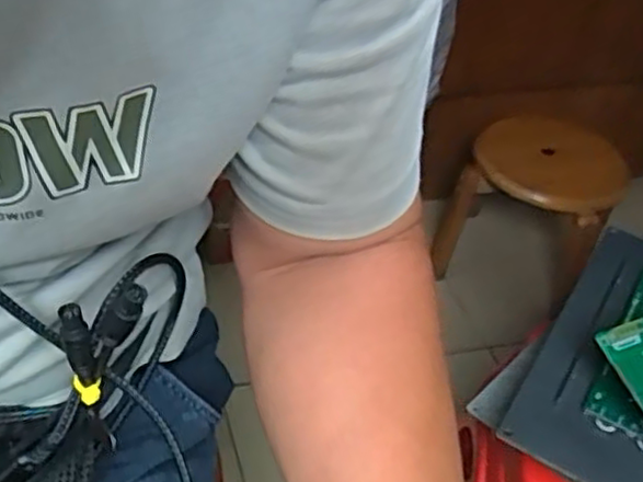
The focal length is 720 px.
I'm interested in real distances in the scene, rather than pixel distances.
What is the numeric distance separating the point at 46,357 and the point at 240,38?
6.34 inches

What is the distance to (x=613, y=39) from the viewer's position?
1.569 metres

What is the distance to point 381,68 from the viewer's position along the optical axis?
26.3 centimetres

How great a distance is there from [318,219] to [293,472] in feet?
0.342

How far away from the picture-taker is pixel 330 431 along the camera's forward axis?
0.941ft

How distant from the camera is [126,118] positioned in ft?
0.766

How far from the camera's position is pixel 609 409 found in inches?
21.49

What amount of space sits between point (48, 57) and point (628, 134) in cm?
157.4

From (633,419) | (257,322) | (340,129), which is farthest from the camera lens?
(633,419)

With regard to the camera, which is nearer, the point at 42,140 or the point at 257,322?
the point at 42,140

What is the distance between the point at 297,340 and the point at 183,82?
0.126m

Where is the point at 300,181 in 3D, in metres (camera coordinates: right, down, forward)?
(-0.009, -0.023, 0.287)

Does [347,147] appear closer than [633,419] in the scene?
Yes

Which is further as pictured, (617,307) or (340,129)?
(617,307)

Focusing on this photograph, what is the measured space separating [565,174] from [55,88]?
114.7 centimetres

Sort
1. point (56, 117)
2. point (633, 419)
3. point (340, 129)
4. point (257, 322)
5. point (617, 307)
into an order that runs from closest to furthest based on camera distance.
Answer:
point (56, 117), point (340, 129), point (257, 322), point (633, 419), point (617, 307)

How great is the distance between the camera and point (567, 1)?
1585 millimetres

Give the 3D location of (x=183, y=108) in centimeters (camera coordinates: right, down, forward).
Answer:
(-4.7, -4.4, 24.2)

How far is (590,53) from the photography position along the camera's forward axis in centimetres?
160.1

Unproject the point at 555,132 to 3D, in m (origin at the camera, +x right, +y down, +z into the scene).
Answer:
(0.399, -0.187, 1.315)

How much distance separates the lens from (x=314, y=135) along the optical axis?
0.273 m

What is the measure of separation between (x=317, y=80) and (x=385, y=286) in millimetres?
105

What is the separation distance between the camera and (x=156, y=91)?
0.232 metres
